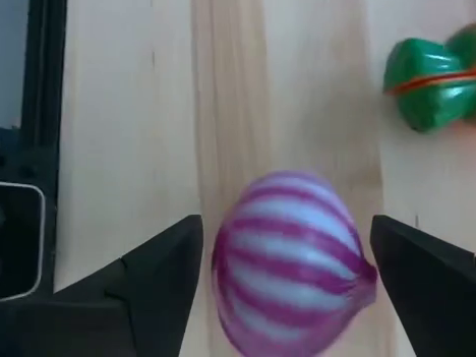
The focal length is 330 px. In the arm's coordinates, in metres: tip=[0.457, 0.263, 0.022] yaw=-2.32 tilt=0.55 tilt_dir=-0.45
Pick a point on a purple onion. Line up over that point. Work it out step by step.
Purple onion: at (288, 264)
Spot straight below the gripper: (296, 231)
Error right in the image ≈ -0.001 m
Error up in the image ≈ -0.009 m
Image right, in the arm's axes = (cos(yaw), sin(yaw)) = (cos(-2.32), sin(-2.32)) = (-0.681, -0.732)
Image up, in the arm's axes = (-sin(yaw), cos(yaw)) = (0.732, -0.681)
Move = error right × image right + error up × image up = -0.001 × (-0.681, -0.732) + (-0.009) × (0.732, -0.681) = (-0.006, 0.007) m
Goal = tip + move = (0.457, 0.263) + (-0.006, 0.007) = (0.451, 0.270) m
Length of the move = √((-0.006)² + 0.007²) = 0.009 m
Lined up to begin with (within 0.02 m)? 0.009 < 0.02, so yes
